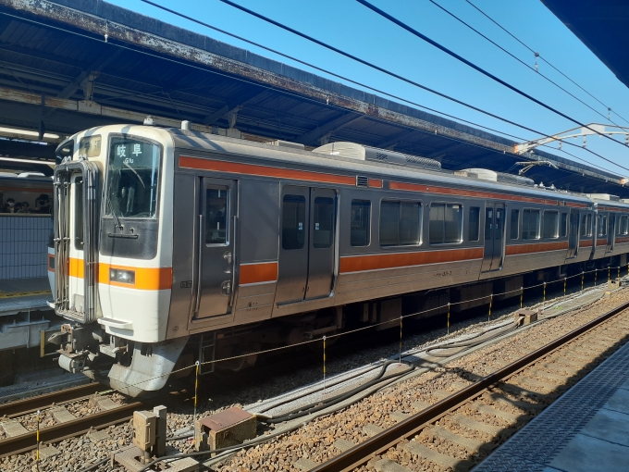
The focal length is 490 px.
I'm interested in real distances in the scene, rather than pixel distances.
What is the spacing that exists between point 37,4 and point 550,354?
1007 cm

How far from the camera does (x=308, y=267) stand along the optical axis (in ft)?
23.7

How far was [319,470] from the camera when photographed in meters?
4.46

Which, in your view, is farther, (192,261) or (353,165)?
(353,165)

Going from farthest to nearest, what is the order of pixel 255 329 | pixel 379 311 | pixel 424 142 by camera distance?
pixel 424 142 > pixel 379 311 > pixel 255 329

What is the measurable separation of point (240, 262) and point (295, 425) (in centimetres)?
208

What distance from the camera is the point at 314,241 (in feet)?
24.0

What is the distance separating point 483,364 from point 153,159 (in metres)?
6.06

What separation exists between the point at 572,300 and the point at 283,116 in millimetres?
10485

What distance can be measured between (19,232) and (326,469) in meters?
7.36

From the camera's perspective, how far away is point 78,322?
6215 millimetres

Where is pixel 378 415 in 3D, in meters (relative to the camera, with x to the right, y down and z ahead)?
(0.77, 2.14, 5.88)

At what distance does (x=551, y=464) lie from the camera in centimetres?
460

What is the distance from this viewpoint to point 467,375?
7.51m

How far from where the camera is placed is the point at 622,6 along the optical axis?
509cm

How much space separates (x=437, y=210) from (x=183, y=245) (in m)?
5.68

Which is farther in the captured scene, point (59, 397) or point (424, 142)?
point (424, 142)

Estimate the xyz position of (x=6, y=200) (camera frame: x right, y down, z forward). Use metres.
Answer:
(-6.08, -0.70, 9.69)

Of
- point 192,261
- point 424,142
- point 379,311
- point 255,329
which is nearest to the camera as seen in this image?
point 192,261

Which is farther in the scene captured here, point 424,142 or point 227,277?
point 424,142

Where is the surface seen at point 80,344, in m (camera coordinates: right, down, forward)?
(-2.97, 1.38, 6.24)

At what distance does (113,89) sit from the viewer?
31.4ft

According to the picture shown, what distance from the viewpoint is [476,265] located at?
11148 millimetres
